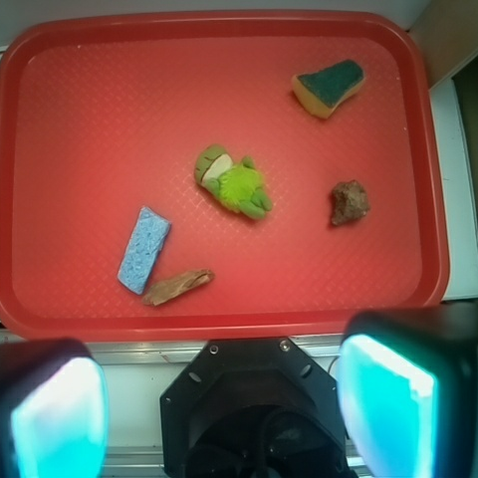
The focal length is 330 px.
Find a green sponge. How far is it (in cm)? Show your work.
Position in the image: (331, 87)
Edge pixels: (302, 105), (351, 60)
Span in the image = √((351 - 302)² + (105 - 60)²) = 67 px
True span ≈ 5.7 cm
Distance from the camera = focal length × true span / span in the image = 330 × 5.7 / 67 = 28.1 cm
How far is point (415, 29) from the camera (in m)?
0.31
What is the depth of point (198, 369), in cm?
26.0
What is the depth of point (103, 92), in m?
0.30
